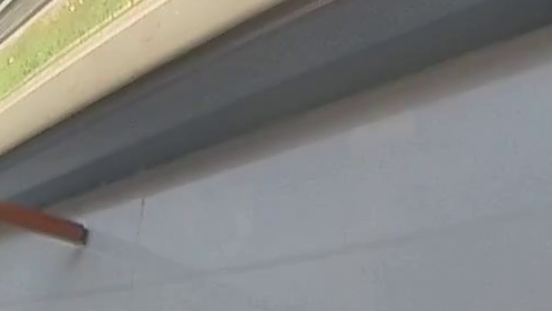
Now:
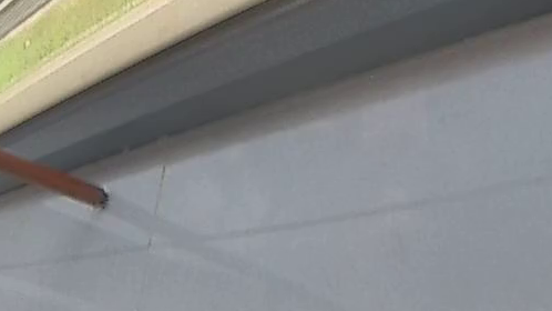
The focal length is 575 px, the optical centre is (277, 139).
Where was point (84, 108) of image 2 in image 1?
[68, 132]
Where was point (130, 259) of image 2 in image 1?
[116, 287]
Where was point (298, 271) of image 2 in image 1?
[285, 301]
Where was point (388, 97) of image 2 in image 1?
[374, 117]
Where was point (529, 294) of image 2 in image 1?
out of view
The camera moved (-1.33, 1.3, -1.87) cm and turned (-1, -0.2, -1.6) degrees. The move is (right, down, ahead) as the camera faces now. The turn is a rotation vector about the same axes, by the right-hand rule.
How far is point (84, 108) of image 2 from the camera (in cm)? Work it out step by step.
Same point in image 1: (68, 132)
Lens distortion: too large to triangulate
Depth ≈ 77.3 cm
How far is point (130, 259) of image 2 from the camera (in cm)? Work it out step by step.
Same point in image 1: (116, 287)
Lens distortion: too large to triangulate
Depth ≈ 64.9 cm
